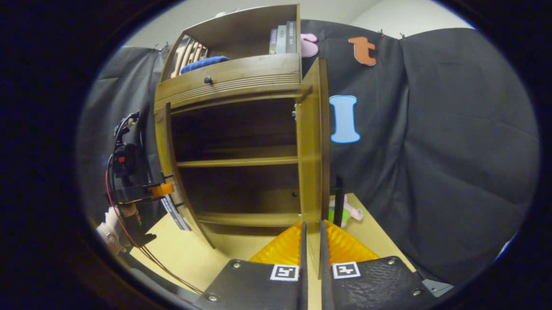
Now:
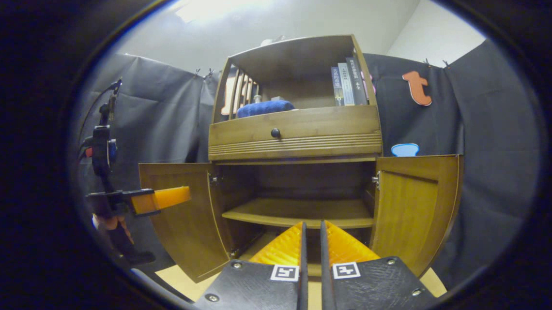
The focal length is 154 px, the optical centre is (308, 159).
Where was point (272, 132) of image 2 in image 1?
[205, 80]
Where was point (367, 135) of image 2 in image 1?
[287, 75]
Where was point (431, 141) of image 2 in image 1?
[371, 96]
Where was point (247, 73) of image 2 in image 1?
[198, 40]
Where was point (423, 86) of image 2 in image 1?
[370, 49]
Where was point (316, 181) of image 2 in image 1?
[252, 129]
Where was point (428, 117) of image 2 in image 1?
[370, 76]
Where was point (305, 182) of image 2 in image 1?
[242, 131]
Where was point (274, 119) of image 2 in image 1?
[209, 70]
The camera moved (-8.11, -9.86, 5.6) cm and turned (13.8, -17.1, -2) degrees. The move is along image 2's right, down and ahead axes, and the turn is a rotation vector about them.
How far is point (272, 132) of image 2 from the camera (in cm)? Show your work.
In image 1: (205, 80)
Lens distortion: too large to triangulate
Estimated depth ≈ 39.3 cm
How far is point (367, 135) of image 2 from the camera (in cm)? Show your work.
In image 1: (287, 75)
Lens distortion: too large to triangulate
Estimated depth ≈ 36.6 cm
